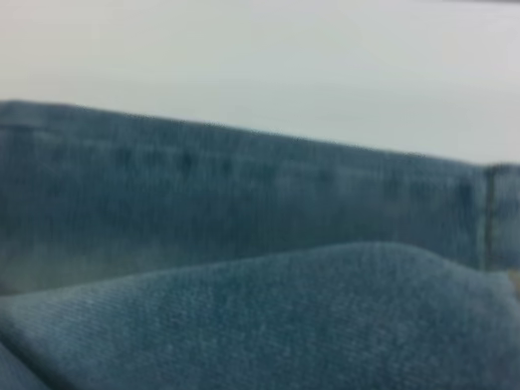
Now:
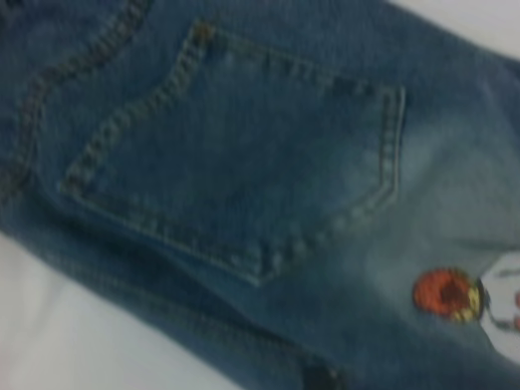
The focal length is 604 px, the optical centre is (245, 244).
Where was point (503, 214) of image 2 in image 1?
[53, 249]
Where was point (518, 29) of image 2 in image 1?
[69, 79]
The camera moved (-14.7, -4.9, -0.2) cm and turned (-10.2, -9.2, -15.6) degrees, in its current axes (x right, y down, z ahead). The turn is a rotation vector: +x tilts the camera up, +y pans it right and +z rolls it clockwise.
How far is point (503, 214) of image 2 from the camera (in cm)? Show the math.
Same point in image 1: (53, 249)
Lens distortion: small
With the camera's turn undone = (53, 249) rotated by (10.2, 9.2, 15.6) degrees = (172, 105)
Shift in x = 172 − 503 = -331 px
Pixels from centre = 172 − 245 = -73 px
Depth = (focal length × move right − pixels from centre × move ahead) / shift = (604 × (-14.7) − (-73) × (-0.2)) / (-331) = (-8878.8 − 14.6) / (-331) = -8893.4 / (-331) = 26.9 cm
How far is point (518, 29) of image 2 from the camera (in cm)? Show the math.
Same point in image 1: (69, 79)
Lens distortion: small
With the camera's turn undone = (69, 79) rotated by (10.2, 9.2, 15.6) degrees = (228, -67)
Shift in x = 228 − 518 = -290 px
Pixels from centre = 228 − 245 = -17 px
Depth = (focal length × move right − pixels from centre × move ahead) / shift = (604 × (-14.7) − (-17) × (-0.2)) / (-290) = (-8878.8 − 3.4) / (-290) = -8882.2 / (-290) = 30.6 cm
